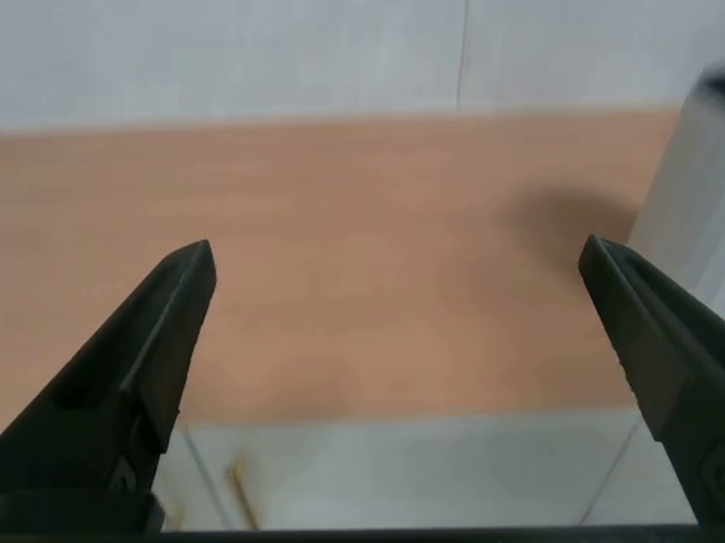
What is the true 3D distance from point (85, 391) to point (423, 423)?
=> 31.8 centimeters.
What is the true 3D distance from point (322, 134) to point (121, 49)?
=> 34.2 centimeters.
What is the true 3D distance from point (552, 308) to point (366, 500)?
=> 26.4 centimeters.
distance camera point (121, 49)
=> 76.0 centimeters.
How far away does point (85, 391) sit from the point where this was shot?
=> 8.2 centimeters.
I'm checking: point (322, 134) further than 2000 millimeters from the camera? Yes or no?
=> No.
